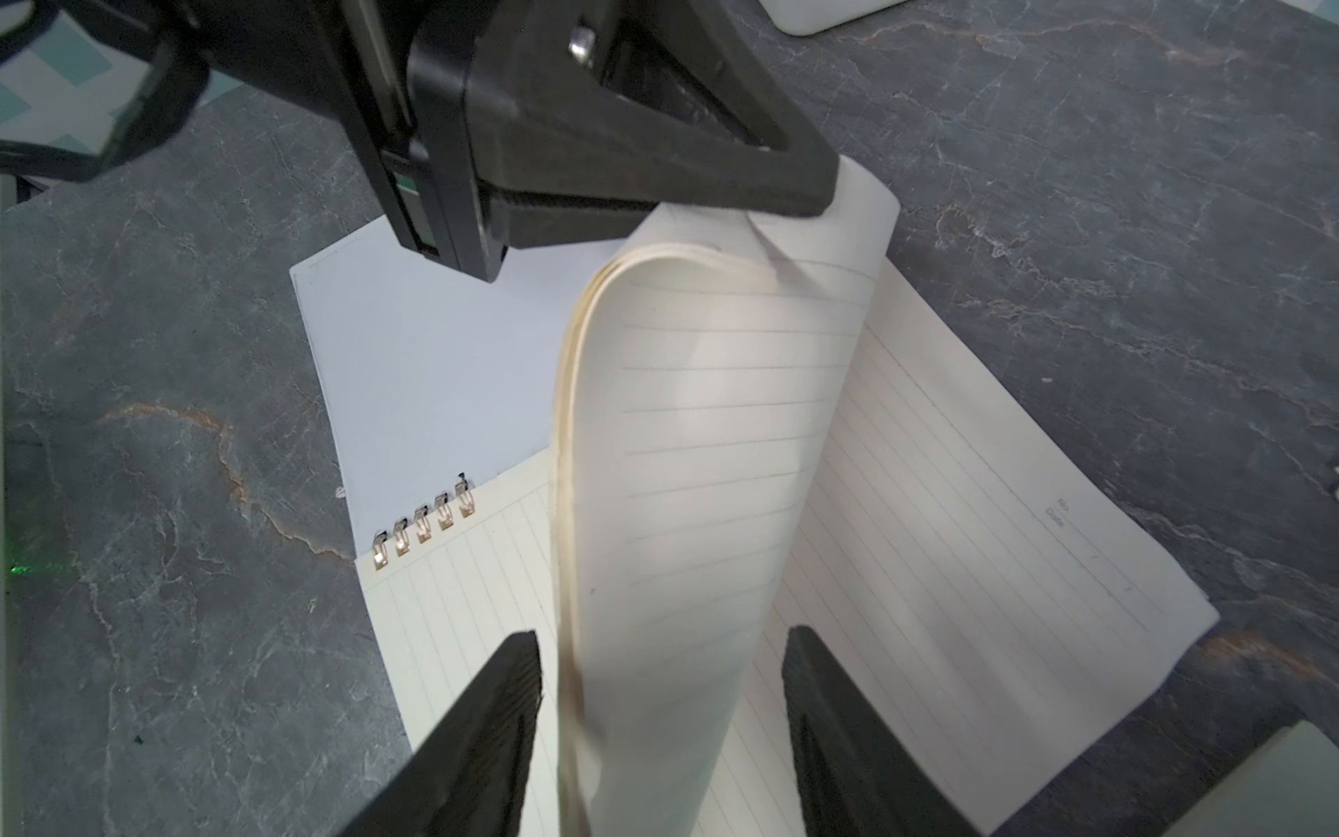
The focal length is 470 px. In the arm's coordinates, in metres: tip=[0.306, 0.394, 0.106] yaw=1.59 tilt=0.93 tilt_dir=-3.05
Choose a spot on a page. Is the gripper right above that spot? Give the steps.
Page: at (713, 333)
Where the gripper would land: (684, 665)
Gap right in the picture: about 0.013 m
Gap up in the picture: about 0.060 m
Picture right, in the arm's axes = (cos(yaw), sin(yaw)) = (cos(1.59), sin(1.59)) = (-0.019, 1.000)
Picture up, in the arm's axes = (-sin(yaw), cos(yaw)) = (-1.000, -0.019)
Move = gap right * picture right + gap up * picture up = 0.013 * (-0.019, 1.000) + 0.060 * (-1.000, -0.019) = (-0.060, 0.012) m
Target = tip + move = (0.306, 0.394) + (-0.060, 0.012) = (0.246, 0.406) m
Length of the move = sqrt((-0.060)^2 + 0.012^2) = 0.061 m
Lined up (within 0.02 m)? 0.061 >= 0.02, so no
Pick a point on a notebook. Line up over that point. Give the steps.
Notebook: at (992, 608)
Where the gripper would land: (684, 665)
Gap right in the picture: about 0.113 m
Gap up in the picture: about 0.018 m
Picture right, in the arm's axes = (cos(yaw), sin(yaw)) = (cos(1.59), sin(1.59)) = (-0.019, 1.000)
Picture up, in the arm's axes = (-sin(yaw), cos(yaw)) = (-1.000, -0.019)
Move = gap right * picture right + gap up * picture up = 0.113 * (-0.019, 1.000) + 0.018 * (-1.000, -0.019) = (-0.020, 0.113) m
Target = tip + move = (0.306, 0.394) + (-0.020, 0.113) = (0.286, 0.507) m
Length of the move = sqrt((-0.020)^2 + 0.113^2) = 0.115 m
Lined up before moving (within 0.02 m)? 0.115 >= 0.02, so no
